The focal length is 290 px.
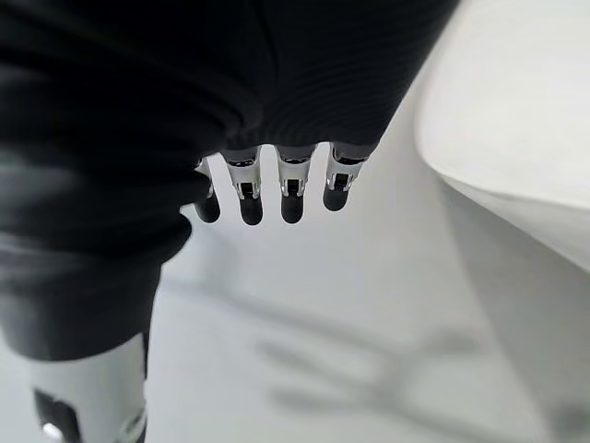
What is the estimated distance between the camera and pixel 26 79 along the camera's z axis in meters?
0.044

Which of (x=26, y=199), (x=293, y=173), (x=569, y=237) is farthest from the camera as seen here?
(x=569, y=237)

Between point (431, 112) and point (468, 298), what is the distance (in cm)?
27.6

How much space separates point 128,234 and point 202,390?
556 millimetres

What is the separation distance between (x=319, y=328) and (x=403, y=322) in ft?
0.436

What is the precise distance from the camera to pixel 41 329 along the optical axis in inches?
2.48

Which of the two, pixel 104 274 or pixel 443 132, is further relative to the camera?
pixel 443 132

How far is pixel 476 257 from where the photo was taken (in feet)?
1.418

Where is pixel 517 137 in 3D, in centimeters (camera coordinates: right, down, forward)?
(25.6, -10.7, 31.5)

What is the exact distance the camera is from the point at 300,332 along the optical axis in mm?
496

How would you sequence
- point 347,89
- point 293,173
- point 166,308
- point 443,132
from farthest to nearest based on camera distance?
point 166,308 > point 443,132 > point 293,173 > point 347,89

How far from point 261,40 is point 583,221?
33.9cm

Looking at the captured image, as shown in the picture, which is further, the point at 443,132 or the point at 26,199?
the point at 443,132

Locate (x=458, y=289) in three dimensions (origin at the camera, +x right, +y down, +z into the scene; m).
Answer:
(0.267, 0.081, 0.440)

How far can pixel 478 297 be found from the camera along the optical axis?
1.412 feet

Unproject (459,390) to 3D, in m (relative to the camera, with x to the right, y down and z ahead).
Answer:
(0.267, 0.233, 0.437)

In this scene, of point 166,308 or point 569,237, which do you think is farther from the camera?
point 166,308

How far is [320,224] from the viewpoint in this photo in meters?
0.472

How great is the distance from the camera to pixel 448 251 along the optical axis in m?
0.444

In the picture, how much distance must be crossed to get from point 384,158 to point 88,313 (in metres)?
0.453

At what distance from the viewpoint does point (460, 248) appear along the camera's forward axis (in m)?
0.439

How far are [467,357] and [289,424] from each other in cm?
30.1

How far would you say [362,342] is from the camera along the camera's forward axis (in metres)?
0.473
